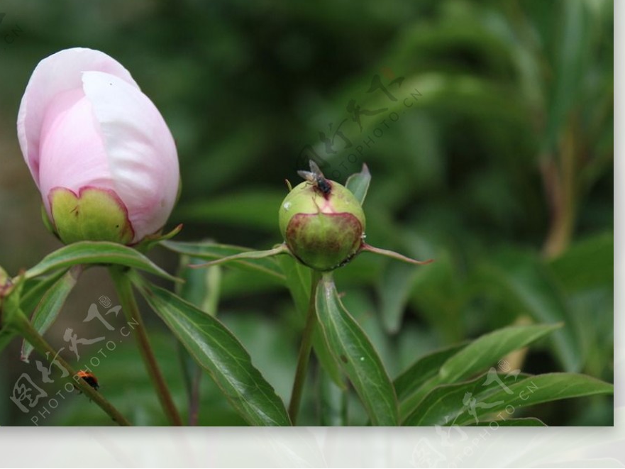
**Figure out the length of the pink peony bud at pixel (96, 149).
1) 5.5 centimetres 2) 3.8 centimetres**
1) 5.5 centimetres

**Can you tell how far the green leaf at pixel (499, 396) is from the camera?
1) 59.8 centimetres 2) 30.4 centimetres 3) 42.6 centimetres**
3) 42.6 centimetres

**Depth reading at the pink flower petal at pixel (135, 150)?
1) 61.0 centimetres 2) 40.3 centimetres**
2) 40.3 centimetres

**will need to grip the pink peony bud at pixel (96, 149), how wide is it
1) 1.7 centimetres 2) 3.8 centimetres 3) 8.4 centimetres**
2) 3.8 centimetres

